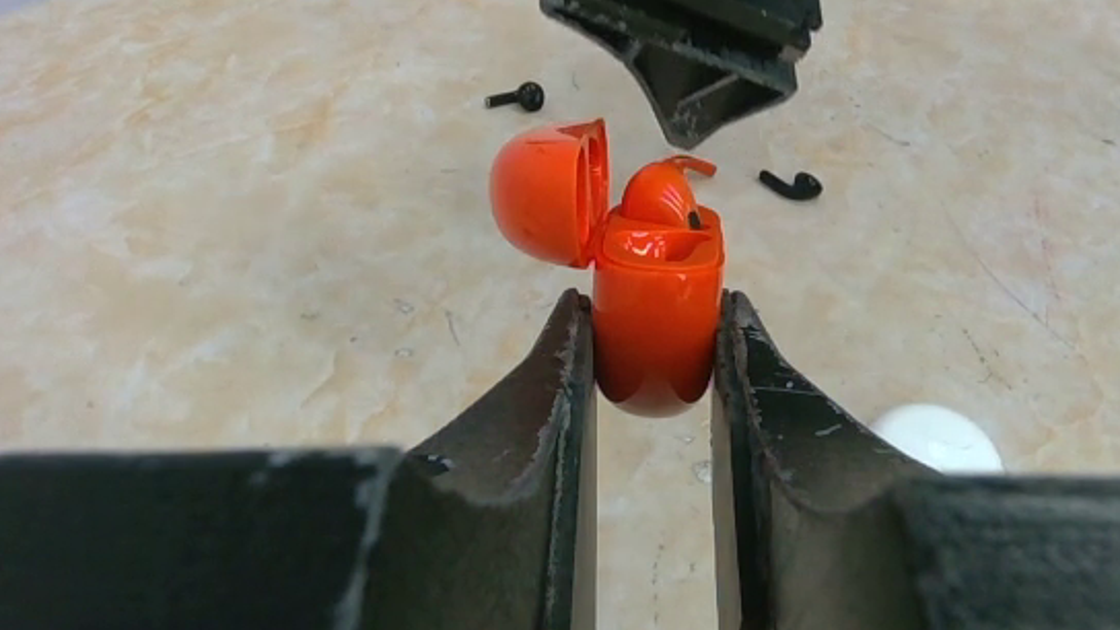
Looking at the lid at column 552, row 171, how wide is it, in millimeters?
Around 19 mm.

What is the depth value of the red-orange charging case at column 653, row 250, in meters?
Around 0.13 m.

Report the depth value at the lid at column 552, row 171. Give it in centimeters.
Around 12 cm.

